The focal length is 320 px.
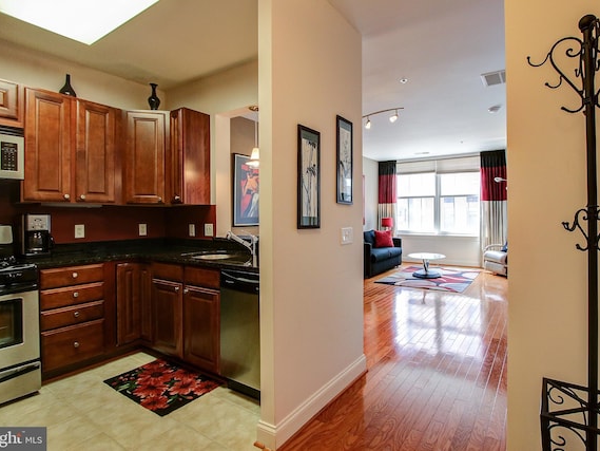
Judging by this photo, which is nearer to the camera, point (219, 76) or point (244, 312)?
point (244, 312)

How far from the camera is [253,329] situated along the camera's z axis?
2.09 meters

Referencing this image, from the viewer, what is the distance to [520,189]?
4.13 feet

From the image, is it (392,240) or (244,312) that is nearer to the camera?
(244,312)

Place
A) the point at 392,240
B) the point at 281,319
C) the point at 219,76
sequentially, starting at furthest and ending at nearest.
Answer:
the point at 392,240
the point at 219,76
the point at 281,319

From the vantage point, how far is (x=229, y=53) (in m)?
2.79

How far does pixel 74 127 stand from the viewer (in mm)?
2765

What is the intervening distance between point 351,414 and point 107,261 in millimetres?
2267

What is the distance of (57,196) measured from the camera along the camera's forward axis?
2664 millimetres

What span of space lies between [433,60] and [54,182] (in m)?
3.41

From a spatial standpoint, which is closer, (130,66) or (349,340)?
(349,340)

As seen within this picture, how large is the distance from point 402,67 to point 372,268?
410 cm

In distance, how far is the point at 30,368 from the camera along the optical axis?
2.30 m

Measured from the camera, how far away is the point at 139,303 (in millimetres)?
2953

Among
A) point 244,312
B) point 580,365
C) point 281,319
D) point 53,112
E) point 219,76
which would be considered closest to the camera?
point 580,365

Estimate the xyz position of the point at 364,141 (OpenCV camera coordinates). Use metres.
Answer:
(1.25, -1.63, 6.22)

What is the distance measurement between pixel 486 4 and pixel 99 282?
3.56 m

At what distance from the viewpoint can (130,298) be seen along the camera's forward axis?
2.91 m

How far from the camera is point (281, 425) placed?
70.1 inches

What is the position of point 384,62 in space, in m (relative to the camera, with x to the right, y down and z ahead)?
(0.79, -1.51, 2.98)

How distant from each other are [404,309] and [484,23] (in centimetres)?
323

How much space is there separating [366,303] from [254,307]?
111 inches

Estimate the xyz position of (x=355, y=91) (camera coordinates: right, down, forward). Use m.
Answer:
(0.44, -1.04, 2.50)
